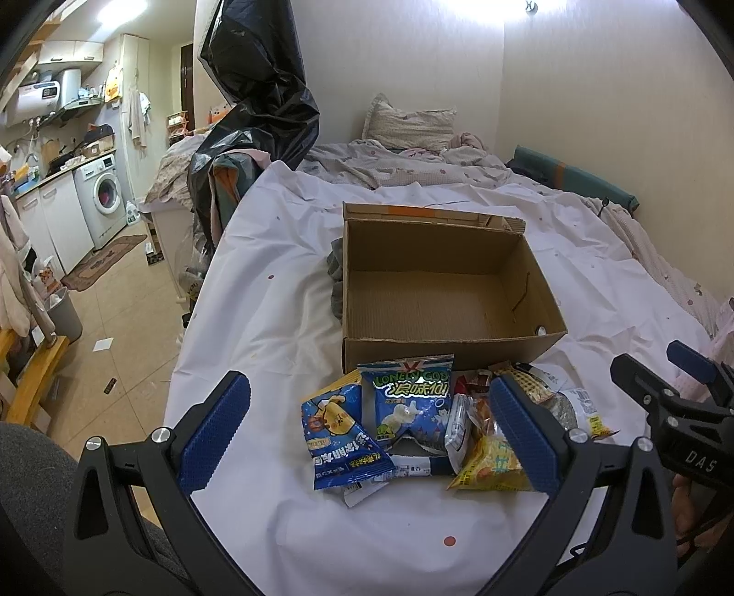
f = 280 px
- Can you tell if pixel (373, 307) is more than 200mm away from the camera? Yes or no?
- Yes
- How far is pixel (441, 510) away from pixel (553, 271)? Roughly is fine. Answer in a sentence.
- The straight-line distance between pixel (441, 510) and pixel (553, 271) is 539mm.
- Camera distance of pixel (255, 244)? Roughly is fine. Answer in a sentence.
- The camera is separated from pixel (255, 244) by 498mm.
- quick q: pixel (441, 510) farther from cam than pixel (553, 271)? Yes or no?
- No
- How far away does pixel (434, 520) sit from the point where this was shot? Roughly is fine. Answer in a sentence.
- The estimated depth of pixel (434, 520) from the camera is 190mm.
